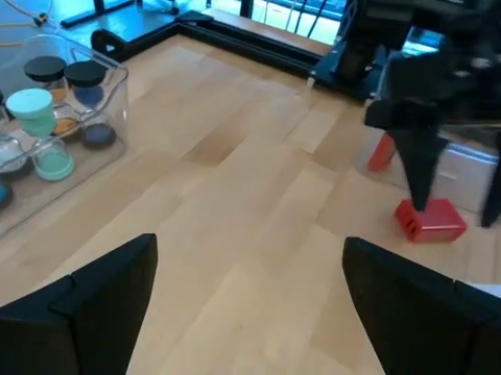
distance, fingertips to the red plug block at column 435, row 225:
35 cm
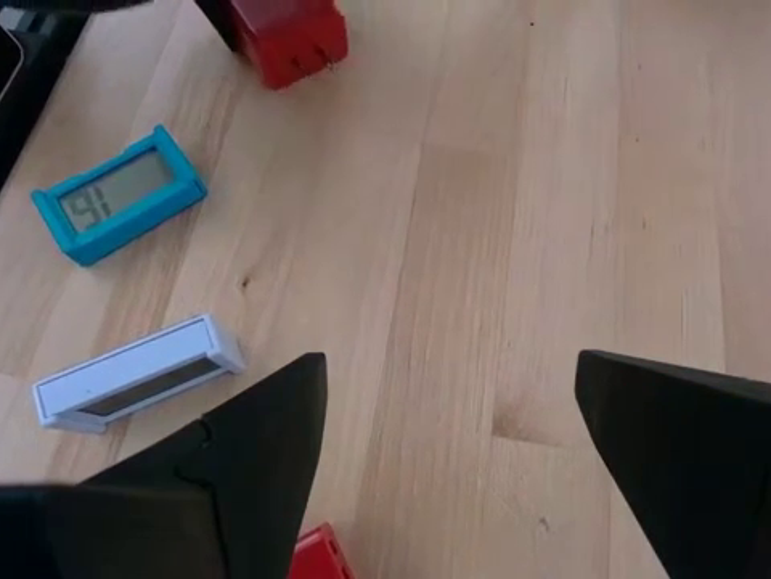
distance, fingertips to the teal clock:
19 cm
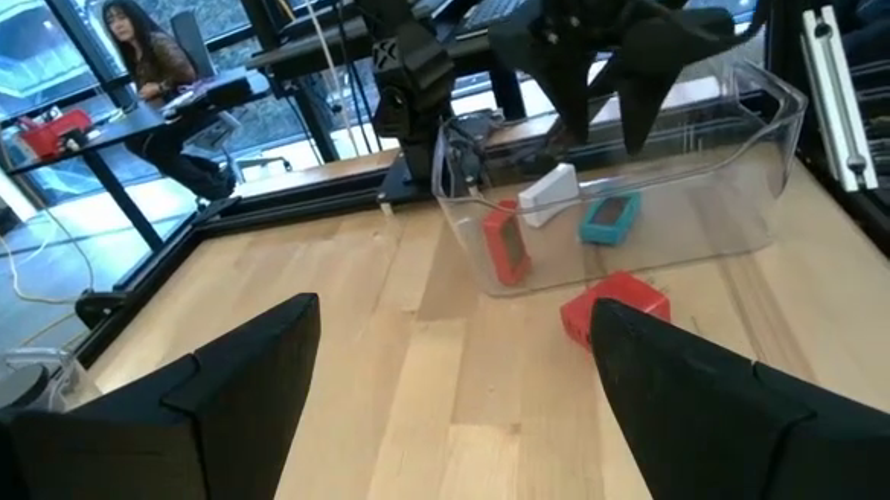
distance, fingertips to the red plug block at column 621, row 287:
27 cm
